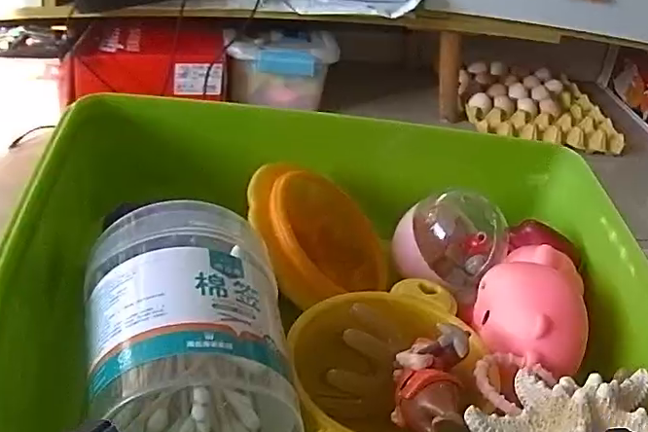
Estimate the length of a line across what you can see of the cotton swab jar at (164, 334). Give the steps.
Real size ≈ 6.3 cm
Opposite edges: (86, 336), (284, 333)
Size in the image = √((284 − 86)² + (336 − 333)²) = 198 px
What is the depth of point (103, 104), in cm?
31.6
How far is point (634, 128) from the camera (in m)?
1.38
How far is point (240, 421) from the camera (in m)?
0.20
